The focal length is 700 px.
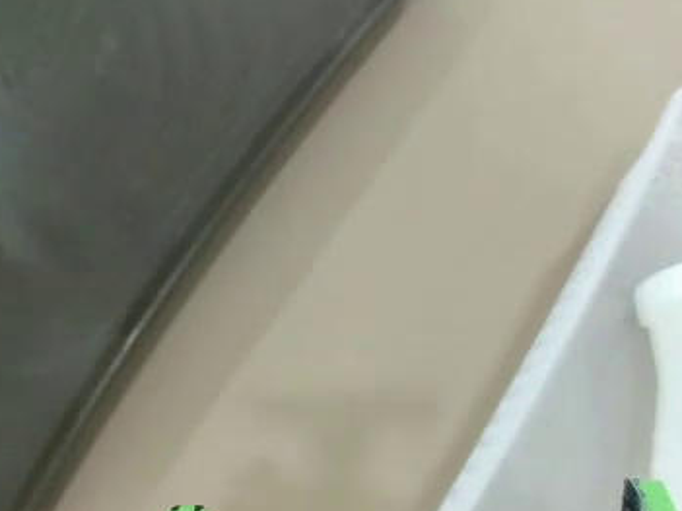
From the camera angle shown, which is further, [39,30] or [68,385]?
[39,30]

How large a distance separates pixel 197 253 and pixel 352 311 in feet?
0.243

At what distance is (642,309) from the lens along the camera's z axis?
0.929ft

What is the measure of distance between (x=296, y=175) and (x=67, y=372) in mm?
136

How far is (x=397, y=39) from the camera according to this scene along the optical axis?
1.128 ft

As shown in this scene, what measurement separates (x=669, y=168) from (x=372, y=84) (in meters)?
0.146

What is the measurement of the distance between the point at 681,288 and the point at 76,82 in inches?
11.61

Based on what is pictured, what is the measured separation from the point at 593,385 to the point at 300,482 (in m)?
0.138

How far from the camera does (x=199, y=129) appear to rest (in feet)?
1.064

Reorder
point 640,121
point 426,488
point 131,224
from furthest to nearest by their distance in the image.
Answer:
point 640,121 → point 131,224 → point 426,488

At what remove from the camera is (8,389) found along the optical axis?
11.53 inches

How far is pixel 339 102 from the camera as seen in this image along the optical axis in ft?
1.095

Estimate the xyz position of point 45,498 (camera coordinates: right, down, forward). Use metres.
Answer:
(-0.134, 0.104, 0.284)

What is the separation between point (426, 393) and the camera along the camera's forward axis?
0.299 m

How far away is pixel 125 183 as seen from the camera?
1.041ft

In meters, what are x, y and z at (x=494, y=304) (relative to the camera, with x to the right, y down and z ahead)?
(0.068, 0.021, 0.310)

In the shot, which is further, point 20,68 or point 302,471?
point 20,68

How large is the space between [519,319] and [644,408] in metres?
0.073

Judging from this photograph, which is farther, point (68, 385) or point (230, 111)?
point (230, 111)

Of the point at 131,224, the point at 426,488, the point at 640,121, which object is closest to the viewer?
the point at 426,488

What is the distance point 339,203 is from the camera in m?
0.321

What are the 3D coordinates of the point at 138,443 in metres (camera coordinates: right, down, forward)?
(-0.089, 0.080, 0.292)

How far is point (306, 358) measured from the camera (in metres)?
0.302
